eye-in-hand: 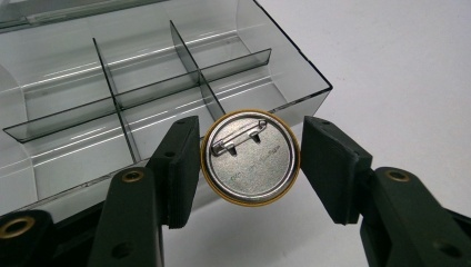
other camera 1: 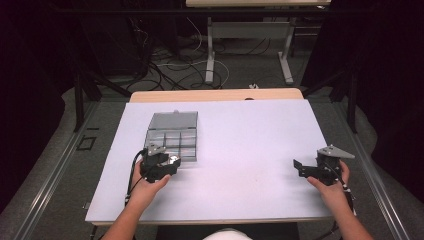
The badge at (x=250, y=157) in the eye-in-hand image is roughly 4.0 cm across.
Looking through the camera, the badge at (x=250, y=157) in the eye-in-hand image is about 9.9 cm away.
